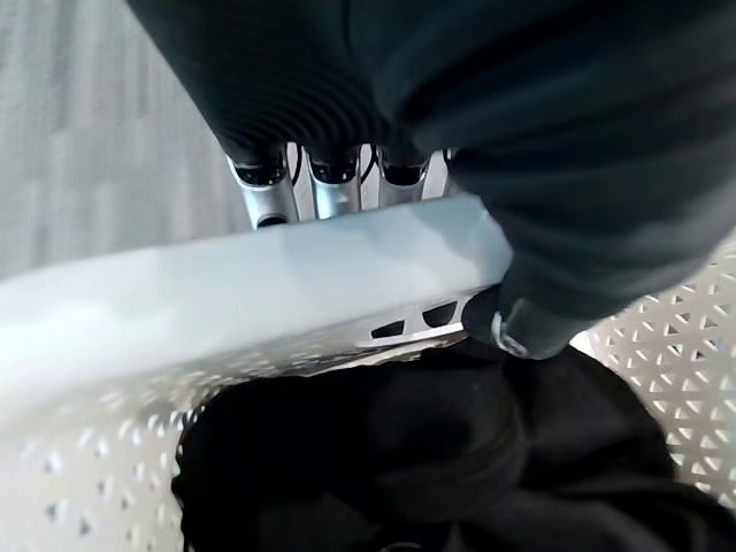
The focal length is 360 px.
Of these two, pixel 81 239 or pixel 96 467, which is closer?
pixel 96 467

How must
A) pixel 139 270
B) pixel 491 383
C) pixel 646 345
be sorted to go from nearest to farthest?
pixel 139 270, pixel 491 383, pixel 646 345

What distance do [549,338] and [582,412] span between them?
11.8 cm

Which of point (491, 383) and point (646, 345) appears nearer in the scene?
point (491, 383)

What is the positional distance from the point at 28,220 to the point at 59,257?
0.232 feet

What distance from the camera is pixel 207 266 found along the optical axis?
2.53 inches

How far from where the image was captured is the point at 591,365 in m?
0.193

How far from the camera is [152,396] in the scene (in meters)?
0.104

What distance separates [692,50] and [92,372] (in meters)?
0.085

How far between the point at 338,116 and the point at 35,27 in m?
0.897

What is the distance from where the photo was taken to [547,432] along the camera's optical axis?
15.4cm

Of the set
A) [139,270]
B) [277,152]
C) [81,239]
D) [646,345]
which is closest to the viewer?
[139,270]

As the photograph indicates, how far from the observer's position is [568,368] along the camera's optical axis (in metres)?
0.182

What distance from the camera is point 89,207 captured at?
0.557 meters

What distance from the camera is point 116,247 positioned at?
55.6 cm

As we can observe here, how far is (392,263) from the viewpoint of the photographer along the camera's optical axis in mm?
71

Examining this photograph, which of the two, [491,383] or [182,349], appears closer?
[182,349]

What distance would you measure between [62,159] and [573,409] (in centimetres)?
75.4

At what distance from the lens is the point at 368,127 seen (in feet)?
0.214

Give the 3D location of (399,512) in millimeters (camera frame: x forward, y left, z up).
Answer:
(140, -10, -85)

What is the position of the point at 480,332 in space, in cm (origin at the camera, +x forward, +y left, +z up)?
(9.5, -2.8, -1.0)

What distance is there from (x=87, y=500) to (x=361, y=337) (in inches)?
3.51

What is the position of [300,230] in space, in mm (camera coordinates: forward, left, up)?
(68, 14, 12)
